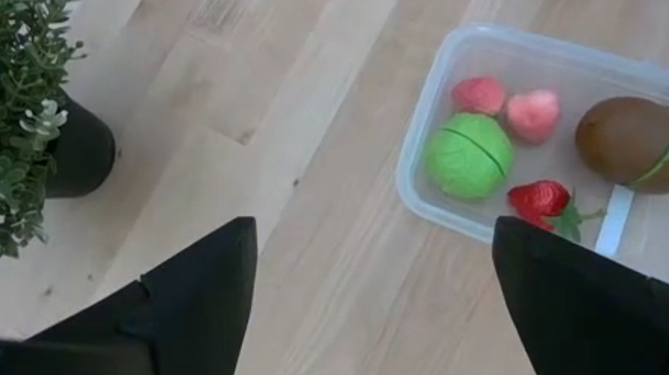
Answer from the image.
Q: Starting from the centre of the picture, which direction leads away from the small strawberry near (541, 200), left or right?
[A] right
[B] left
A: [B] left
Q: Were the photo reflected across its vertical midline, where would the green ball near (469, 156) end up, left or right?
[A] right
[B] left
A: [B] left
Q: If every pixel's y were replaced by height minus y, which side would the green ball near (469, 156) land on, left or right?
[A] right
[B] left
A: [A] right
